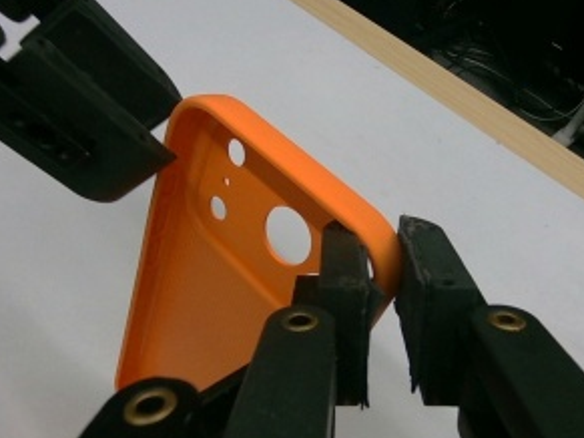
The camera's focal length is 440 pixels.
Identify whichever of point (452,211) and point (231,312) lies farther from the camera.
I think point (452,211).

Quick sanity check: point (239,57) more than 1 m out from the camera?
nope

Guess how far point (223,155) is from the lens. Use meters.
Approximately 0.106 m.

Point (233,47) is further than point (113,264) by how much? Use meters.
by 0.163 m

depth of point (231,89)
Use meters.
Roughly 0.381 m from the viewpoint.

how far between point (231,312) and point (452,211)
Use meters.
Around 0.244 m, point to point.

